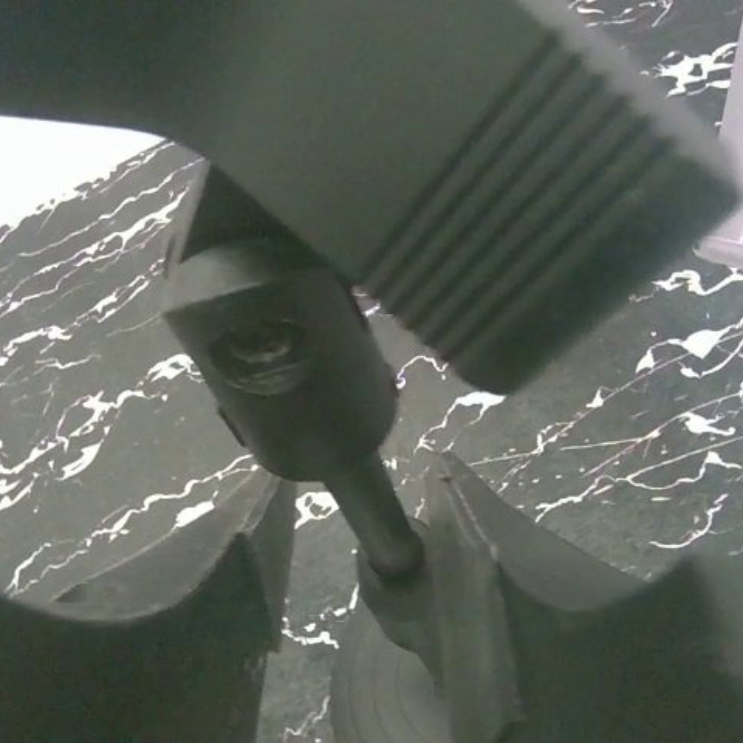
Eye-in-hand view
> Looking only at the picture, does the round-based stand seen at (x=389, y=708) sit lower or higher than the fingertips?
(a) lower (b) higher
(a)
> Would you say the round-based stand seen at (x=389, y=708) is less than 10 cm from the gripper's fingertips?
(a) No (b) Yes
(a)
